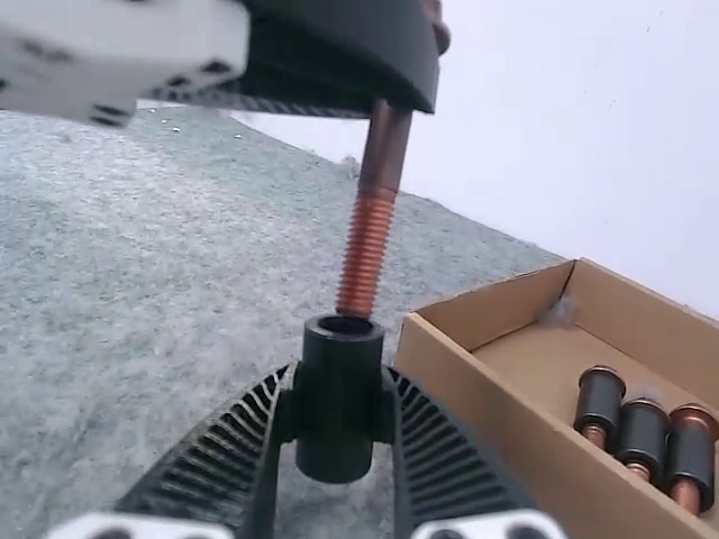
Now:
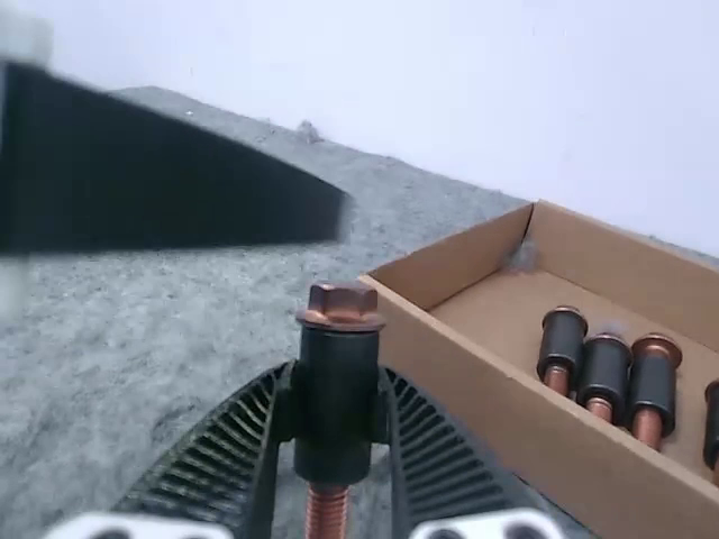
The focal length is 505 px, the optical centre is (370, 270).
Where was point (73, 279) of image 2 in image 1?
[124, 283]
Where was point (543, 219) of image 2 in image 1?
[583, 277]
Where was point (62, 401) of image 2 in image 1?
[109, 402]
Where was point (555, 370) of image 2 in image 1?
[593, 429]
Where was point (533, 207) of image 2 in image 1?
[574, 264]
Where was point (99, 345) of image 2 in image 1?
[146, 351]
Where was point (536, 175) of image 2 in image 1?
[573, 233]
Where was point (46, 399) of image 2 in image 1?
[94, 398]
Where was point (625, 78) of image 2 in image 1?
[672, 148]
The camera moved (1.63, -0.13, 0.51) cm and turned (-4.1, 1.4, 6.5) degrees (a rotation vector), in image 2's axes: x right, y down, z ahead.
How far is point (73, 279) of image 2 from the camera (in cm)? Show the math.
In image 1: (124, 283)
Lens distortion: small
With the camera's turn undone = (124, 283) rotated by (4.1, -1.4, -6.5) degrees = (110, 276)
Disparity in x = 110 − 73 = 37 px
Pixels from centre = 110 − 370 = -260 px
Depth = (focal length × move right − pixels from centre × move ahead) ÷ disparity = (505 × 1.63 − (-260) × 0.51) ÷ 37 = (823.15 − (-132.6)) ÷ 37 = 955.75 ÷ 37 = 25.8 cm
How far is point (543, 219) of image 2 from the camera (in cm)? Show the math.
In image 1: (583, 277)
Lens distortion: small
With the camera's turn undone = (583, 277) rotated by (4.1, -1.4, -6.5) degrees = (567, 218)
Disparity in x = 567 − 543 = 24 px
Pixels from centre = 567 − 370 = 197 px
Depth = (focal length × move right − pixels from centre × move ahead) ÷ disparity = (505 × 1.63 − 197 × 0.51) ÷ 24 = (823.15 − 100.47) ÷ 24 = 722.68 ÷ 24 = 30.1 cm
